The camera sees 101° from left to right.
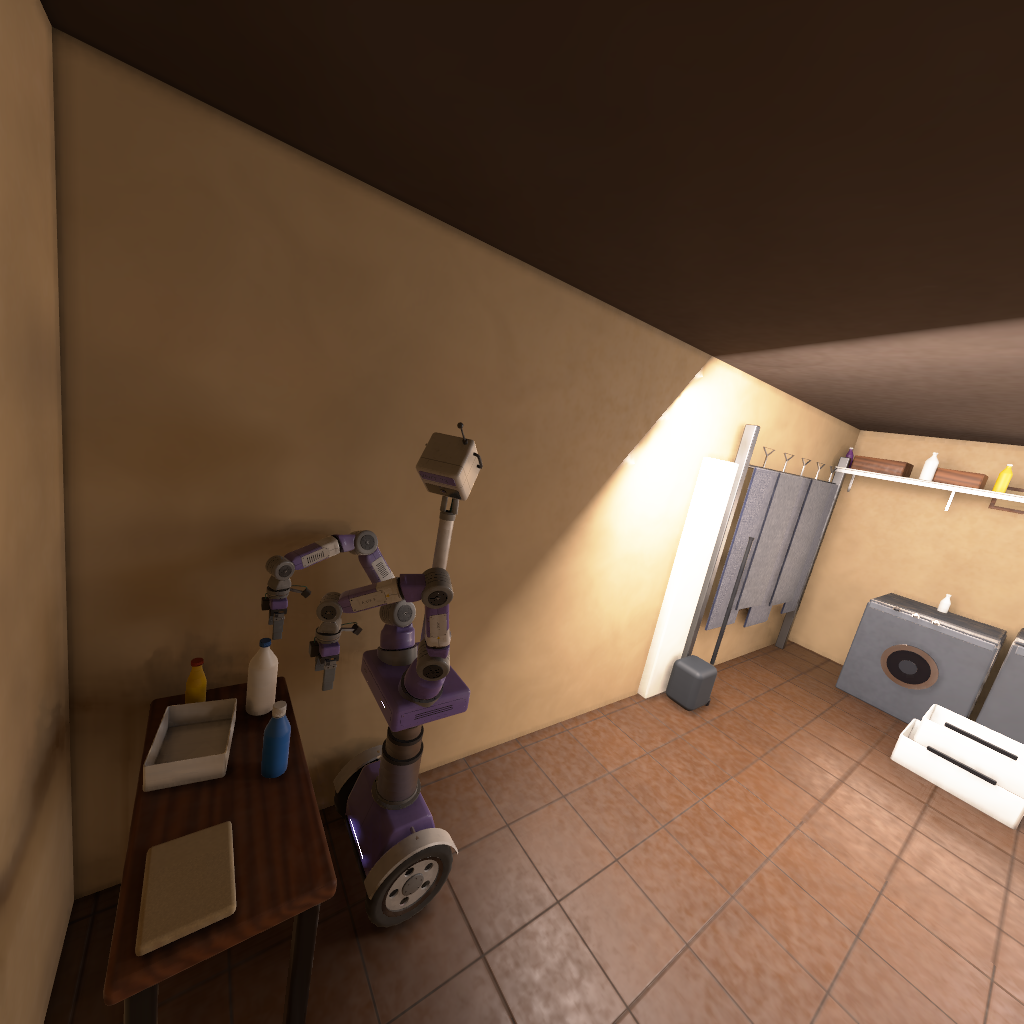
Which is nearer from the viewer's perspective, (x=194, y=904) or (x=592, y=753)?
(x=194, y=904)

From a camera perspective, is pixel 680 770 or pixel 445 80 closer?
pixel 445 80

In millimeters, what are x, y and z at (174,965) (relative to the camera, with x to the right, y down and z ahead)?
(-647, 870, 801)

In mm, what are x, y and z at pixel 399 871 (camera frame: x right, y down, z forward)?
(-403, 1288, 1495)

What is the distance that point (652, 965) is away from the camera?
1.612 metres

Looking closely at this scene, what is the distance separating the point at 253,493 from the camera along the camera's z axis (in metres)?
1.451

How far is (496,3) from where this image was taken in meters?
0.712

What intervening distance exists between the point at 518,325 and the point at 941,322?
1.636 meters

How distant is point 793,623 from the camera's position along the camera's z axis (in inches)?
188.62

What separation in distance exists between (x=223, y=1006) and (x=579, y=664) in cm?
210.3

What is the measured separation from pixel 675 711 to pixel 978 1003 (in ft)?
5.695

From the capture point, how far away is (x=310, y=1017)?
1.309 metres

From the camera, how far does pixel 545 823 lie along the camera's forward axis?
2.112 m

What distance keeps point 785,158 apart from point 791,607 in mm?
4794

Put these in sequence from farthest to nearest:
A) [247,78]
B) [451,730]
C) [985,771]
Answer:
[985,771] > [451,730] > [247,78]

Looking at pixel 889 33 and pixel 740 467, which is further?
pixel 740 467

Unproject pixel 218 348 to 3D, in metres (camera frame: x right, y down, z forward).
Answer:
(-0.907, -0.505, 1.290)

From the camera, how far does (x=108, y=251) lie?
3.631ft

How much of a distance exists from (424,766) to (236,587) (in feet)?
4.731

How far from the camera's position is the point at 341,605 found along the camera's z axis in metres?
1.174

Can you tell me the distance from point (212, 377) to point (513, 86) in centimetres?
113.2

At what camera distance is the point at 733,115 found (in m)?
0.844

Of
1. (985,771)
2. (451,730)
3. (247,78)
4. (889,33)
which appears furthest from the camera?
(985,771)
